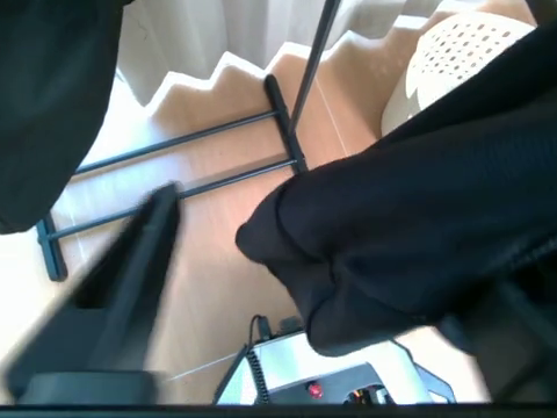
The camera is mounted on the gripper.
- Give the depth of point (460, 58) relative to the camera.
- I'd estimate 114.1 centimeters.
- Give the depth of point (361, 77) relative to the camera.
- I'd estimate 128.2 centimeters.
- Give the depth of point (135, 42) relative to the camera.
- I'd estimate 91.0 centimeters.
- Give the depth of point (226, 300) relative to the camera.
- I'd estimate 111.0 centimeters.
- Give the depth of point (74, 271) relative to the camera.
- I'd estimate 107.6 centimeters.
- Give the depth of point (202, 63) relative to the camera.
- I'd estimate 108.7 centimeters.
